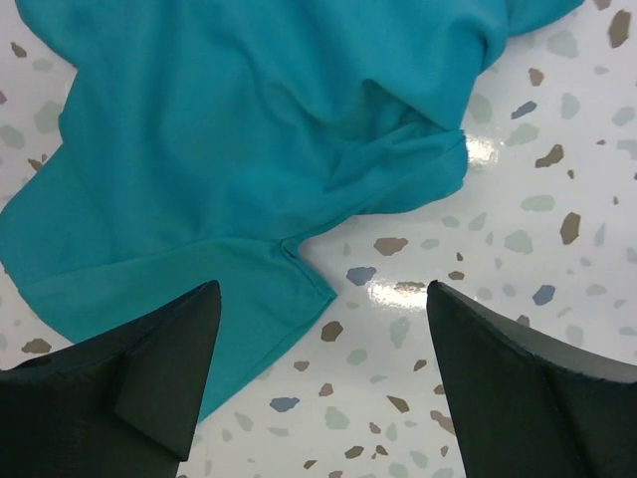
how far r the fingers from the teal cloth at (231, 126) 10.8 centimeters
